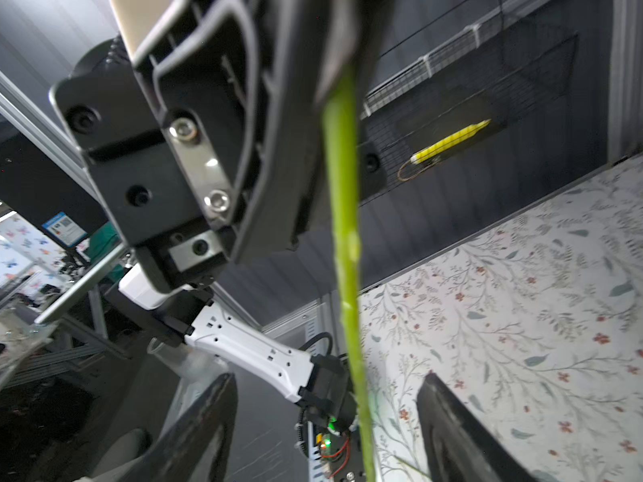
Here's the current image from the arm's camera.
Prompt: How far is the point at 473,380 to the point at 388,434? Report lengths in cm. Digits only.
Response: 16.5

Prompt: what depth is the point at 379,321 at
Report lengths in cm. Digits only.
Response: 62.5

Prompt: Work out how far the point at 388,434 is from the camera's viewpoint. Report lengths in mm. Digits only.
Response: 457

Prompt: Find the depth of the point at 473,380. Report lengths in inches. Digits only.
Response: 17.3

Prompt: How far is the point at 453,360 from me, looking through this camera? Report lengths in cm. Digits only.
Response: 47.8

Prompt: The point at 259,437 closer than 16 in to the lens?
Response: no

